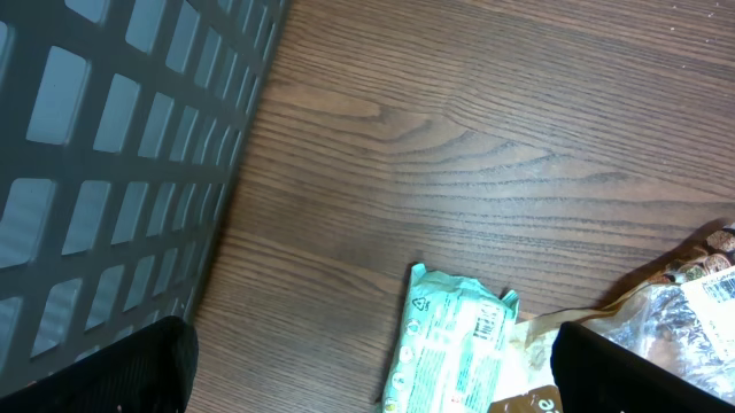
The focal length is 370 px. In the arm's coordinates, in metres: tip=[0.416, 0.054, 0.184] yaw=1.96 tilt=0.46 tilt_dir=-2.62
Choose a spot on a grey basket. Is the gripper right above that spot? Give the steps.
Grey basket: at (133, 75)
Going straight down, the gripper lands at: (383, 252)
Offset right in the picture ≈ -0.085 m
Offset up in the picture ≈ 0.080 m
Picture right, in the arm's axes = (cos(yaw), sin(yaw)) = (cos(1.96), sin(1.96)) = (-0.379, 0.925)
Picture up, in the arm's axes = (-sin(yaw), cos(yaw)) = (-0.925, -0.379)
Move = offset right * picture right + offset up * picture up = -0.085 * (-0.379, 0.925) + 0.080 * (-0.925, -0.379) = (-0.042, -0.109) m
Target = tip + move = (0.416, 0.054) + (-0.042, -0.109) = (0.374, -0.055) m
Distance to move = sqrt((-0.042)^2 + (-0.109)^2) = 0.117 m
Lined up (within 0.02 m)? 0.117 >= 0.02, so no
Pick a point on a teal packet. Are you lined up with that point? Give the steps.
Teal packet: at (457, 321)
Going straight down, the gripper lands at: (383, 252)
Offset right in the picture ≈ 0.052 m
Offset up in the picture ≈ -0.044 m
Picture right, in the arm's axes = (cos(yaw), sin(yaw)) = (cos(1.96), sin(1.96)) = (-0.379, 0.925)
Picture up, in the arm's axes = (-sin(yaw), cos(yaw)) = (-0.925, -0.379)
Move = offset right * picture right + offset up * picture up = 0.052 * (-0.379, 0.925) + (-0.044) * (-0.925, -0.379) = (0.021, 0.065) m
Target = tip + move = (0.416, 0.054) + (0.021, 0.065) = (0.437, 0.119) m
Distance to move = sqrt(0.021^2 + 0.065^2) = 0.068 m
Lined up (within 0.02 m)? 0.068 >= 0.02, so no
